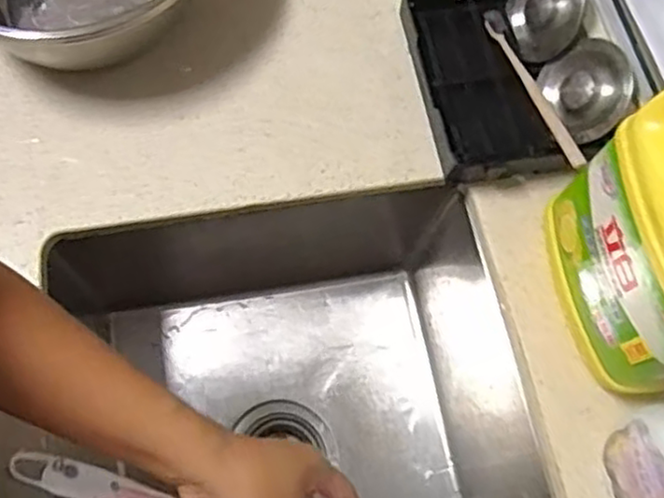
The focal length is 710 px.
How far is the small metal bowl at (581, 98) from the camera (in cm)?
56.2
